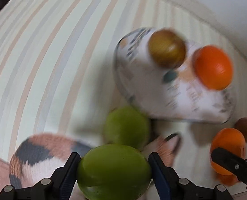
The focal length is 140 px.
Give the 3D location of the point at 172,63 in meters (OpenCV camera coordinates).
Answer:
(0.080, -0.061, 0.212)

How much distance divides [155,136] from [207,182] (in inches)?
7.21

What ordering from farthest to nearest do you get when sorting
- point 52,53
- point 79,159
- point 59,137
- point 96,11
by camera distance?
1. point 96,11
2. point 52,53
3. point 59,137
4. point 79,159

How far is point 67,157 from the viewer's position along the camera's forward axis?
0.18 m

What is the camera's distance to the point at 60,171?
0.253 feet

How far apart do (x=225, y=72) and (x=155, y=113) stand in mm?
155

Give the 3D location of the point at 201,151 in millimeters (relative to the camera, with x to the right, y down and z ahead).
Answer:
(161, 99, 233)

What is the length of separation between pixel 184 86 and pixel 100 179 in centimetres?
22.5

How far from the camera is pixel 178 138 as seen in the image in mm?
227

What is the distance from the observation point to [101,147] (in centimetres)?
9.8

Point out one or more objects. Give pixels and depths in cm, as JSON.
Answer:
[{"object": "green apple", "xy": [114, 174], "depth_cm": 8.1}, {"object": "cat-patterned mat", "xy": [39, 156], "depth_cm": 16.9}]

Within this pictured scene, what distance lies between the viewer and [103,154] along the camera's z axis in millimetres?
91

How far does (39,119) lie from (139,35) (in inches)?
8.78

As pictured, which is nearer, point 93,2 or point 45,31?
point 45,31

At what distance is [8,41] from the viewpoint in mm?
195

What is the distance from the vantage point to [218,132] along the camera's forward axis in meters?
0.26

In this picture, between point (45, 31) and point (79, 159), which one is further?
point (45, 31)

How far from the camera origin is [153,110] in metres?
0.21
